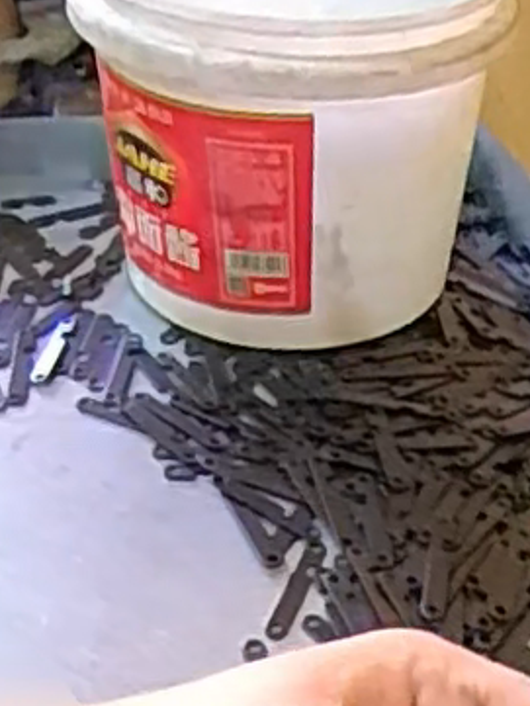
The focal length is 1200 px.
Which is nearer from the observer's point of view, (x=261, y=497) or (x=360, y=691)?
(x=360, y=691)

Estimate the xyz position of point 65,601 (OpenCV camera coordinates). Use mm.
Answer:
(-71, 89, 429)

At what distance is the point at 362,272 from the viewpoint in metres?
0.541

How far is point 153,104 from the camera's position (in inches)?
19.76

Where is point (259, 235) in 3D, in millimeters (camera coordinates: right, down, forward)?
(-2, -50, 520)

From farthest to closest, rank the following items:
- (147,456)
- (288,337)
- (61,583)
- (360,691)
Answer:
(288,337), (147,456), (61,583), (360,691)

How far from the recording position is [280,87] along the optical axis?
46.8cm

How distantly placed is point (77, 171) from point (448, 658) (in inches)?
18.54

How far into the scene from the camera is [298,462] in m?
0.493

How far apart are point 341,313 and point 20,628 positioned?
0.685 ft

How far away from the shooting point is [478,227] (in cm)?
66.7

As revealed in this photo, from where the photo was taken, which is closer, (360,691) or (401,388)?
(360,691)

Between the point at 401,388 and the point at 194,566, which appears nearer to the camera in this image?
the point at 194,566

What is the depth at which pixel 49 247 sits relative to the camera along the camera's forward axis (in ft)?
2.078

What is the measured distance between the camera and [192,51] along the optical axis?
471 millimetres

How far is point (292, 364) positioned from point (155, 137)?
0.118m

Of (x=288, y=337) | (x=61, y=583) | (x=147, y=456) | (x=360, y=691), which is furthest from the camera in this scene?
(x=288, y=337)

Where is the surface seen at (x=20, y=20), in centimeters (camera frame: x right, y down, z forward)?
(-50.5, -68.8, 263.0)

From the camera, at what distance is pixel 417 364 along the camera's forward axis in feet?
1.780

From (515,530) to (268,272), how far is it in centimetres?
15.8

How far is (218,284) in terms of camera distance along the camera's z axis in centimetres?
54.3
